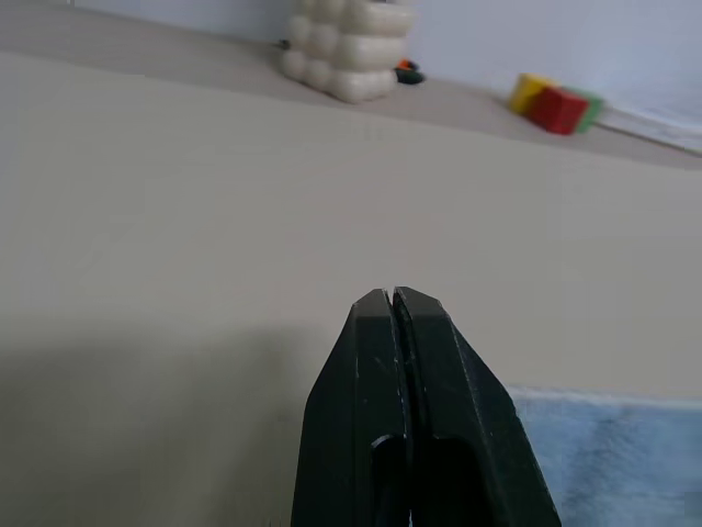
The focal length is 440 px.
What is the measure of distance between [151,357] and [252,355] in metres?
0.026

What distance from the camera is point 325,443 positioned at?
0.059 meters

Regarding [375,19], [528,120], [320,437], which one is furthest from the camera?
[528,120]

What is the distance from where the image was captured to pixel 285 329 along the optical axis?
0.432 feet

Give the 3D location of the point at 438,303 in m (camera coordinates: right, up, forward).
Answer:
(0.017, -0.008, 0.084)

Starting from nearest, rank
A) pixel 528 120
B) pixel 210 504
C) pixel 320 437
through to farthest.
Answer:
1. pixel 320 437
2. pixel 210 504
3. pixel 528 120

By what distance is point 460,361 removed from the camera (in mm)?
69

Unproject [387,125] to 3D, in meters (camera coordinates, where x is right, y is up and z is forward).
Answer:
(0.030, 0.110, 0.342)

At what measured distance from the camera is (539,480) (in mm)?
56

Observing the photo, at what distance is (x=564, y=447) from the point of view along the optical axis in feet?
0.360

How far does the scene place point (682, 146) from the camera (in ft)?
1.875

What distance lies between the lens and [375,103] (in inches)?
15.41

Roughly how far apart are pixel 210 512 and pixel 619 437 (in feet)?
0.332

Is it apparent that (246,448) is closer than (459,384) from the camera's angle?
No

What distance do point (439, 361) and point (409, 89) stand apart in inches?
18.03

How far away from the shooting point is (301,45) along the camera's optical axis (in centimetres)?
38.1

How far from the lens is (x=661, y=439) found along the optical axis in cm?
11.4

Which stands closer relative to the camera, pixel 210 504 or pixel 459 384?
pixel 459 384

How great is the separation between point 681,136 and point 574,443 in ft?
2.080

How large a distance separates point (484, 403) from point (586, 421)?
65 millimetres

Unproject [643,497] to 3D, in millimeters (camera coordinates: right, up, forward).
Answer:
(79, -63, 114)

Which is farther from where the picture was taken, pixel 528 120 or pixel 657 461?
pixel 528 120

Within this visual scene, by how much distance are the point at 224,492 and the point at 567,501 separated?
85 mm
